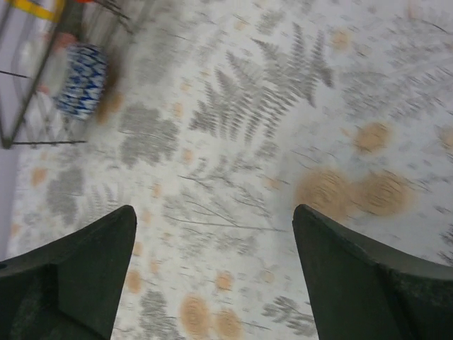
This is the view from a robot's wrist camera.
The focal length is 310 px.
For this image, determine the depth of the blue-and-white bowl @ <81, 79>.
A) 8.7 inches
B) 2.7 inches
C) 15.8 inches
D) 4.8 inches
C) 15.8 inches
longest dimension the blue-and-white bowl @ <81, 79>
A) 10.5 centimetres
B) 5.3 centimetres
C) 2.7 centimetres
A) 10.5 centimetres
